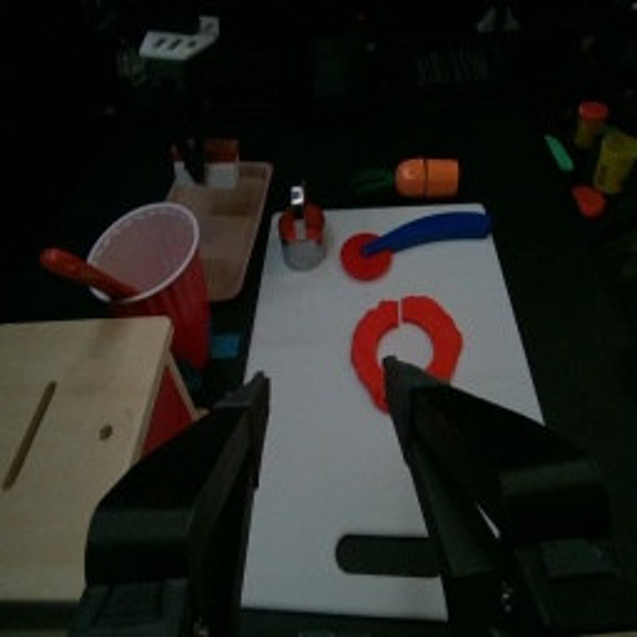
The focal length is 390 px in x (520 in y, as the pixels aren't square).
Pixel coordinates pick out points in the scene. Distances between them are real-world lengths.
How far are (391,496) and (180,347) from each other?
228 mm

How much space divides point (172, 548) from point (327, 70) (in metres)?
0.698

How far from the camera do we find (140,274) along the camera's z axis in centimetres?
41.1

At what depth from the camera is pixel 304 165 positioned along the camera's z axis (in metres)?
0.638

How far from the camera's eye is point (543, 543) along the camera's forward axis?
7.2 centimetres

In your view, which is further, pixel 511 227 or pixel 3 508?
pixel 511 227

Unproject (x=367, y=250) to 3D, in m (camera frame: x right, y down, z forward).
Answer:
(0.059, -0.068, 0.493)

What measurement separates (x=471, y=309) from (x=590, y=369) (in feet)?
0.405

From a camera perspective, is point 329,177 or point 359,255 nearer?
point 359,255

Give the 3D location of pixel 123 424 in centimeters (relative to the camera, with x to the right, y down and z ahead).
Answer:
(-13.2, 5.1, 26.0)

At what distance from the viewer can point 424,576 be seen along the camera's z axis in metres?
0.302

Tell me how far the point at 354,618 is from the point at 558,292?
35.3cm

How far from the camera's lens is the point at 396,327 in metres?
0.432

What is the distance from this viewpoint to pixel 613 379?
384 millimetres

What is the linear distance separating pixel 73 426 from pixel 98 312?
0.282m

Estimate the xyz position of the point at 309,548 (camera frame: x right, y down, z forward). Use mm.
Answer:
(-8, 141, 322)

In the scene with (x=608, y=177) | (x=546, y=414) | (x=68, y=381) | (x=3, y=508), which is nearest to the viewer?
(x=3, y=508)

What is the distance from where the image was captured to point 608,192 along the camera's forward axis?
87.7 centimetres

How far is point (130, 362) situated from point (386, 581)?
0.762ft

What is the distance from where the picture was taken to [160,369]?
288 millimetres

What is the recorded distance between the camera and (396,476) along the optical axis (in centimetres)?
34.6

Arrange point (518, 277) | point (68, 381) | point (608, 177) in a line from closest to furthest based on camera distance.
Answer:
point (68, 381)
point (518, 277)
point (608, 177)

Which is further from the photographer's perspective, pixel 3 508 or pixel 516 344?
pixel 516 344
